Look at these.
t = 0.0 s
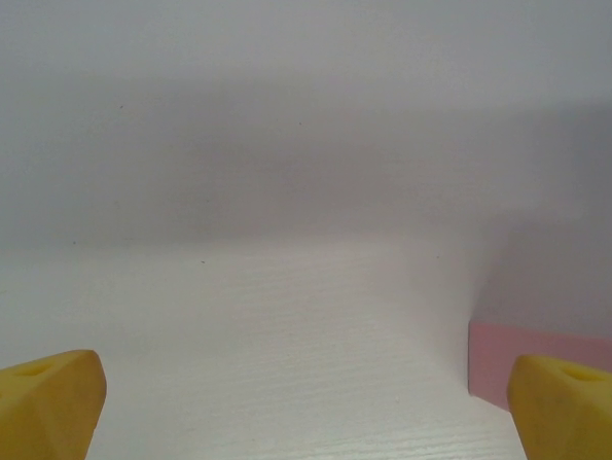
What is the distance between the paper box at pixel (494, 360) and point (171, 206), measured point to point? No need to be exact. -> 19 centimetres.
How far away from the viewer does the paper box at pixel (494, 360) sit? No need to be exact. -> 21 centimetres.
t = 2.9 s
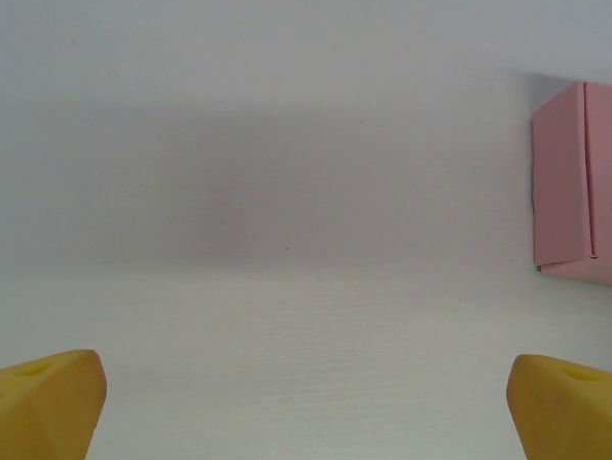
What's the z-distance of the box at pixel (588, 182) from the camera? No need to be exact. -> 21 centimetres.
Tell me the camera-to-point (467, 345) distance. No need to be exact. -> 23 centimetres.
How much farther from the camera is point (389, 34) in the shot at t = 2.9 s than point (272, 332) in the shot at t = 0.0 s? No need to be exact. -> 4 centimetres.
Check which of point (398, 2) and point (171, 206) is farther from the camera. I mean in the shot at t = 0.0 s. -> Point (398, 2).
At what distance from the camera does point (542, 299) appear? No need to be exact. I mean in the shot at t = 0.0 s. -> 25 centimetres.
